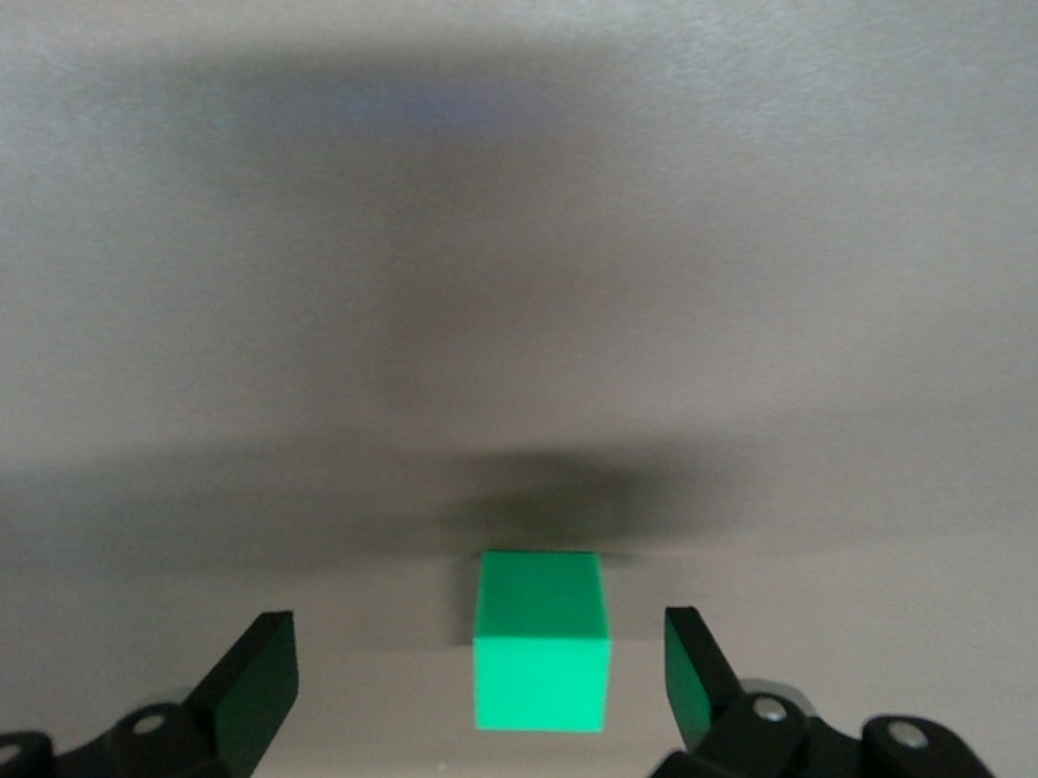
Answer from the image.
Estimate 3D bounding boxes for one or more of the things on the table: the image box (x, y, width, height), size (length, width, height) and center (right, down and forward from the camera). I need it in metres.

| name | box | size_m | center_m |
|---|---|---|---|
| green cube | [474, 551, 137, 182] | [0.034, 0.031, 0.038] | [0.006, 0.069, 0.179] |

